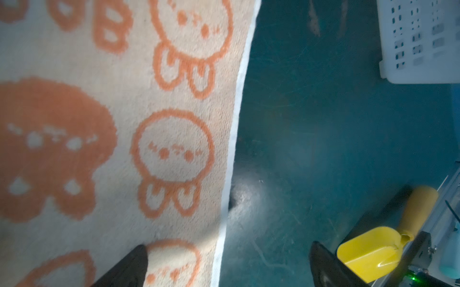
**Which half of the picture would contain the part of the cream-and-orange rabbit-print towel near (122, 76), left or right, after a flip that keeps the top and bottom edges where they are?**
right

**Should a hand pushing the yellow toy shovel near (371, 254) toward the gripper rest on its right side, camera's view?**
yes

